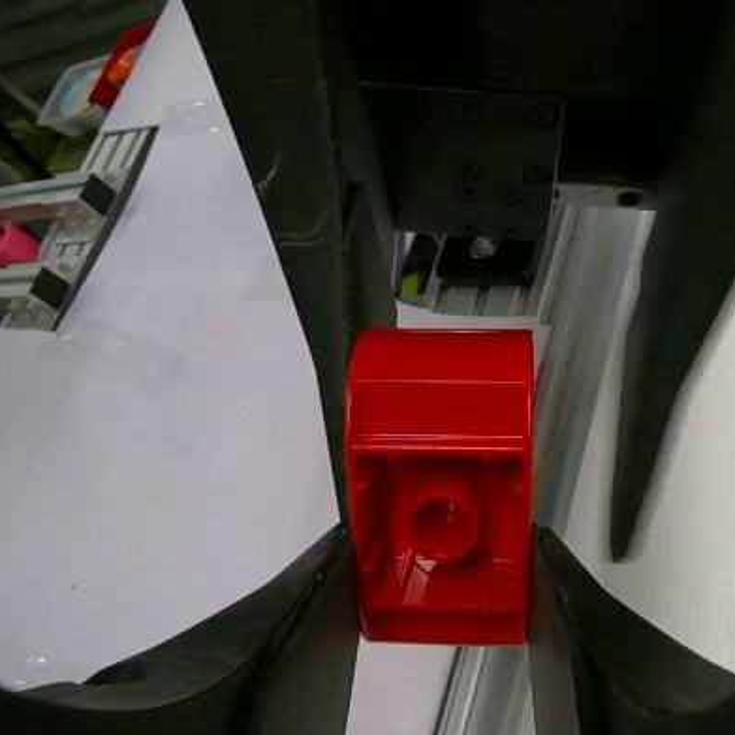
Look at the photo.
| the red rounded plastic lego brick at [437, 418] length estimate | 5.9 cm. |
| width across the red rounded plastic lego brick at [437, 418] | 3.2 cm. |
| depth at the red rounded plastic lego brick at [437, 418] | 12.7 cm. |
